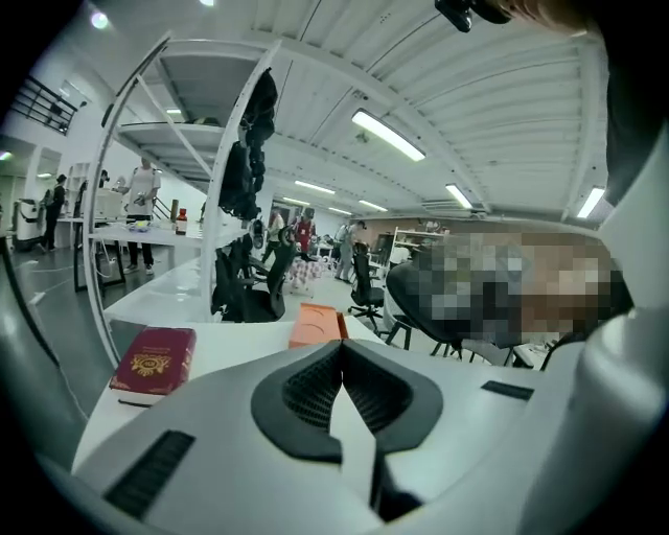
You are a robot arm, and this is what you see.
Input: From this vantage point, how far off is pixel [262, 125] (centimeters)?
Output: About 67.9 centimeters
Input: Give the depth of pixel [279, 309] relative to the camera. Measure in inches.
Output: About 49.6 inches
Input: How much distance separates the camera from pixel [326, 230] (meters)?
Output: About 5.253 meters
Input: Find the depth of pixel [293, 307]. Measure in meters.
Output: About 2.308 meters
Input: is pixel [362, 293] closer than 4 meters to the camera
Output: Yes
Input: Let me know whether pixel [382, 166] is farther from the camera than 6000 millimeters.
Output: No
